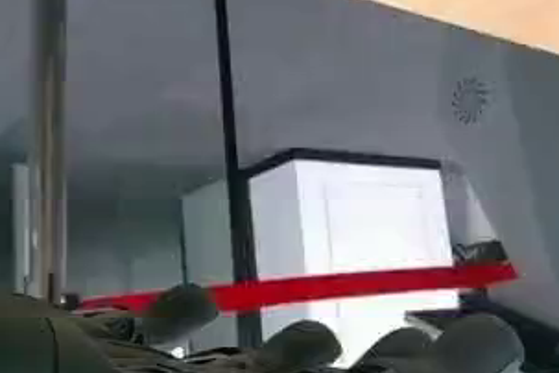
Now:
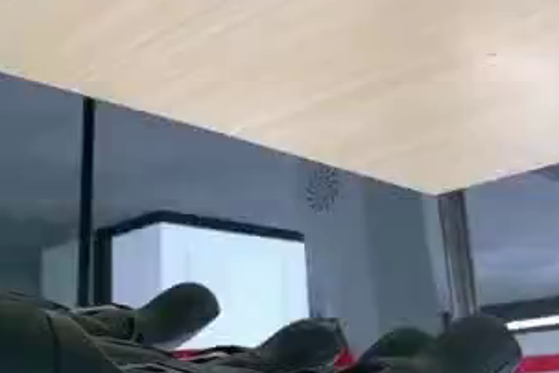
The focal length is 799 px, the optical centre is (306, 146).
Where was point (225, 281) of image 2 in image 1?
[361, 216]
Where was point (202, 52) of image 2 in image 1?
out of view
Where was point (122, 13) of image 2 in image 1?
out of view
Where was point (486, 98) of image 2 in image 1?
out of view
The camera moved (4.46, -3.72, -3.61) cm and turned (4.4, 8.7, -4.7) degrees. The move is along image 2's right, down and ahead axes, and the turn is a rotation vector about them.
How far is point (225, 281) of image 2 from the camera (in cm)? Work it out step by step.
Same point in image 1: (361, 216)
Lens distortion: small
Corrected for the turn = (361, 216) rotated by (-4.4, -8.7, 4.7) degrees = (231, 278)
Shift in x = 231 - 225 = 6 px, too small to triangulate
Depth by eye ≈ 381.5 cm
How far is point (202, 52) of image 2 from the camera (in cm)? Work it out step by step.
Same point in image 1: out of view, so can't triangulate
Depth by eye ≈ 43.2 cm
